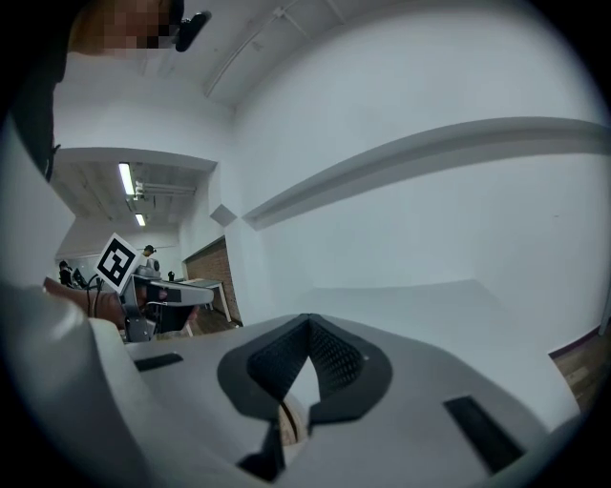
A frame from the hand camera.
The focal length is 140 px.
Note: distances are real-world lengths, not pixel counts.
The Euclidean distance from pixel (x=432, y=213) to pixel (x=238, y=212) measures 59.8 inches.
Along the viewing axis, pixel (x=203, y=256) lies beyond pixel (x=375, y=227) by 79.5 inches.
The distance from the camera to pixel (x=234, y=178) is 52.0 inches.
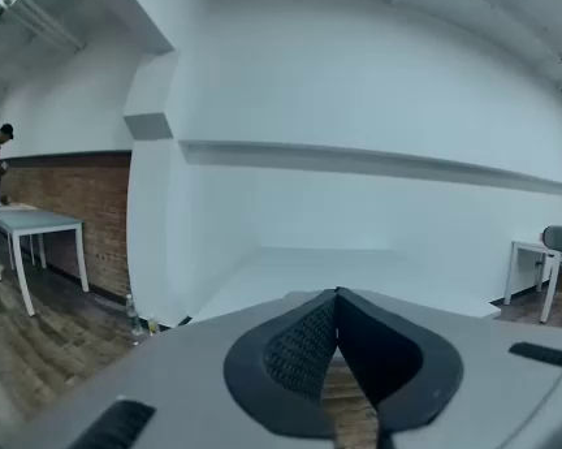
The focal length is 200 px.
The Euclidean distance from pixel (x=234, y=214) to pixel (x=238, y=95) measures 33.8 inches.
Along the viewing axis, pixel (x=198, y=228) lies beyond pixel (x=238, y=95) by 12.4 inches.
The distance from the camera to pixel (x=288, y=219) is 57.0 inches.
